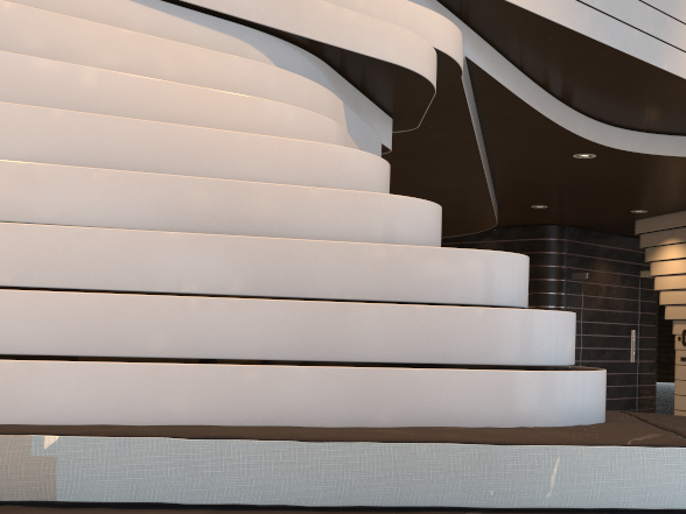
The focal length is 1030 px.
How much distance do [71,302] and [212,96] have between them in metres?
1.04

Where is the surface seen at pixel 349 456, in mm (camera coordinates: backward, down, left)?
(-2473, 483, -16)

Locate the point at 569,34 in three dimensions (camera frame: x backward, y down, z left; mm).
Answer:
(-5791, -1254, -1280)

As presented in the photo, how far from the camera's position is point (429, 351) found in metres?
2.97

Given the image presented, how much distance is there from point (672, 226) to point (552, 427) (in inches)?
381

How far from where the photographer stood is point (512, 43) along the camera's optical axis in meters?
6.03

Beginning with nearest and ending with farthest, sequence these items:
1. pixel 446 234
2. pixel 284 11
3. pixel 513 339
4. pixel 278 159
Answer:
pixel 513 339, pixel 278 159, pixel 284 11, pixel 446 234

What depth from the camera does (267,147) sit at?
3.36 metres

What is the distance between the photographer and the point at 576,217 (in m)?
12.7

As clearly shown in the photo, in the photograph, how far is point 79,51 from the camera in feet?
11.2

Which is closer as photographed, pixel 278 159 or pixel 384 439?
pixel 384 439

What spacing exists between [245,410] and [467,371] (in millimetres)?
621

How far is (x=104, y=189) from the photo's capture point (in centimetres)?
300

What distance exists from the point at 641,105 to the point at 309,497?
5.69 meters

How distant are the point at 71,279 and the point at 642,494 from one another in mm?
1607

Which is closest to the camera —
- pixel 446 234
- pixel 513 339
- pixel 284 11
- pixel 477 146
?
pixel 513 339

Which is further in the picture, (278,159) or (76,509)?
(278,159)

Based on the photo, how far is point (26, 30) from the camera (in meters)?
3.32

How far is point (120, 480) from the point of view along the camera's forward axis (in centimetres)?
246

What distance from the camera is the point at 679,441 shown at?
8.54ft

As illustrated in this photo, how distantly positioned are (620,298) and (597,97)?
6.30 meters

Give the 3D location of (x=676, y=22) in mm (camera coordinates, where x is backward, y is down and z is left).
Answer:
(-6522, -1499, -2129)

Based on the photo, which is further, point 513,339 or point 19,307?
point 513,339
